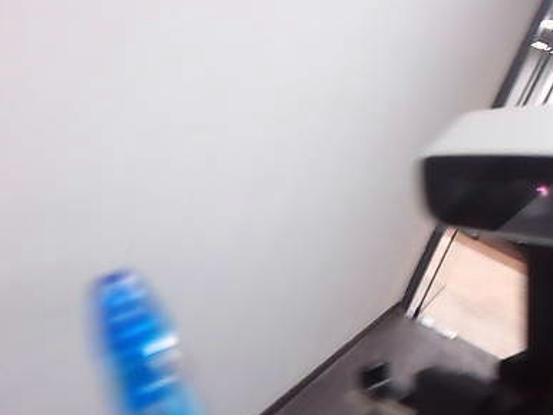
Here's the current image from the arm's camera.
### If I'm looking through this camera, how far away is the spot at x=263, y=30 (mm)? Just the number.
1015

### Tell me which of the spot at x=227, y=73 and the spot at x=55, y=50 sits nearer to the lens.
spot at x=55, y=50

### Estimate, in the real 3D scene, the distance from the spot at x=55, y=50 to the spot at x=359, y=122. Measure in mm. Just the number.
829

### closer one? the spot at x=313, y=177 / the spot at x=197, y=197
spot at x=197, y=197

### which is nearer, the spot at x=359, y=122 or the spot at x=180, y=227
spot at x=180, y=227

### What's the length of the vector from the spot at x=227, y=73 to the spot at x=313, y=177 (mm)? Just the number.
433

